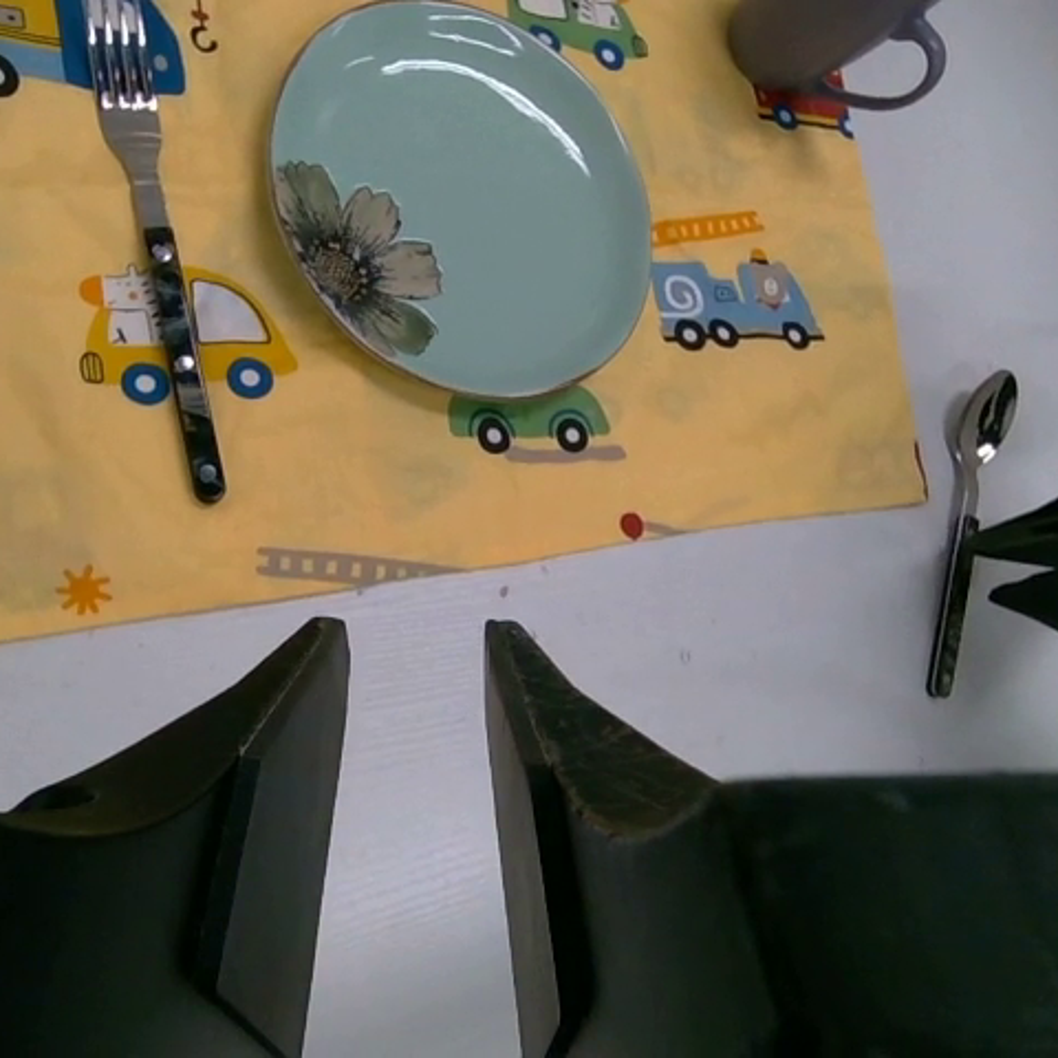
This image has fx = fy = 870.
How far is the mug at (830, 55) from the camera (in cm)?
46.0
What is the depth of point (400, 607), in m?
0.385
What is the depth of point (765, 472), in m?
0.479
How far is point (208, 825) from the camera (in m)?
0.069
